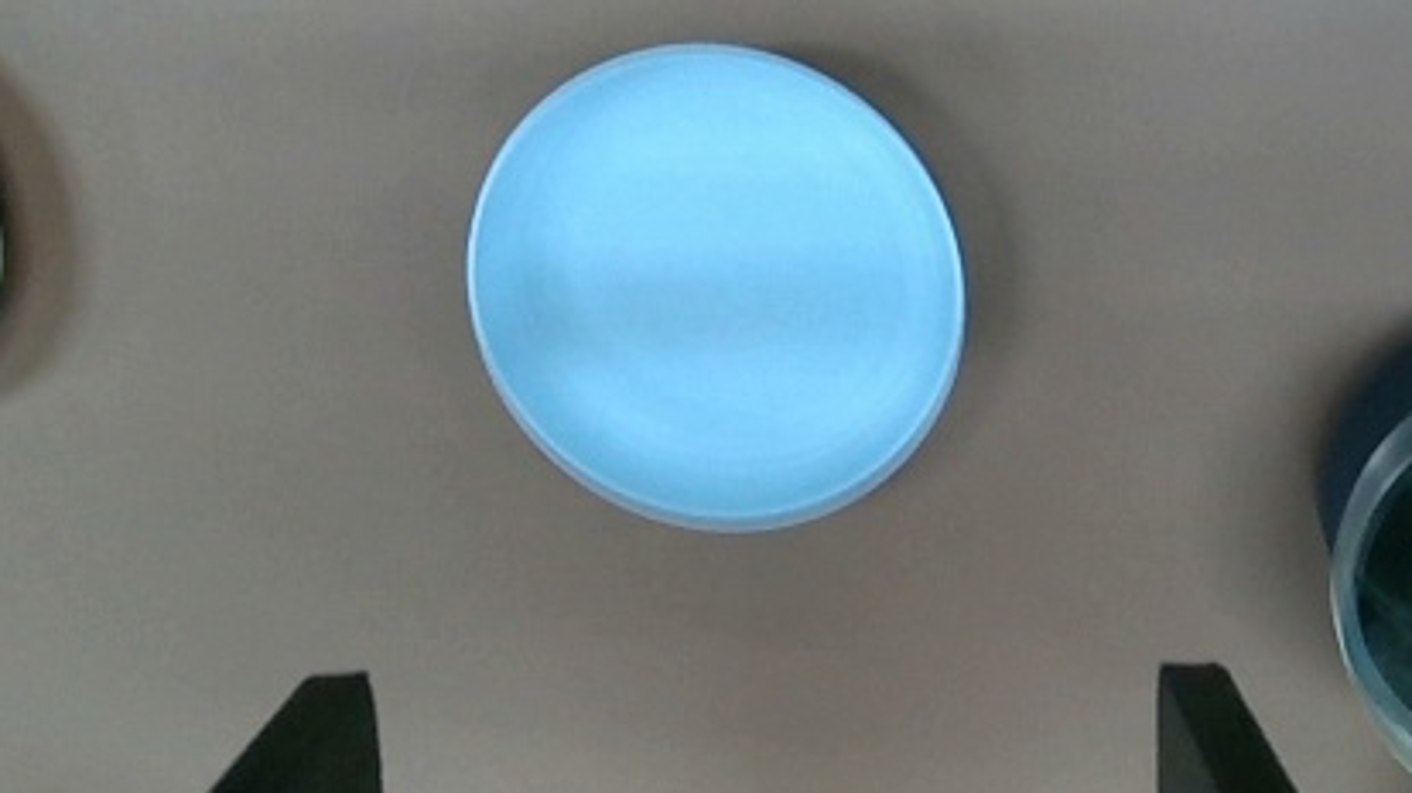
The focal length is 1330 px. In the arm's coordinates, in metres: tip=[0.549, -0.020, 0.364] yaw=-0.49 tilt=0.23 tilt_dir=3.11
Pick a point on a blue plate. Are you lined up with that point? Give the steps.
Blue plate: pixel (716, 258)
Spot straight below the gripper: (1009, 165)
Gap right in the picture ≈ -0.118 m
Gap up in the picture ≈ -0.040 m
Picture right, in the arm's axes = (cos(yaw), sin(yaw)) = (cos(-0.49), sin(-0.49)) = (0.882, -0.471)
Picture up, in the arm's axes = (-sin(yaw), cos(yaw)) = (0.471, 0.882)
Move = gap right × picture right + gap up × picture up = -0.118 × (0.882, -0.471) + (-0.040) × (0.471, 0.882) = (-0.123, 0.020) m
Target = tip + move = (0.549, -0.020) + (-0.123, 0.020) = (0.426, 0.000) m
Distance to move = √((-0.123)² + 0.020²) = 0.125 m
Lined up (within 0.02 m)? 0.125 ≥ 0.02, so no
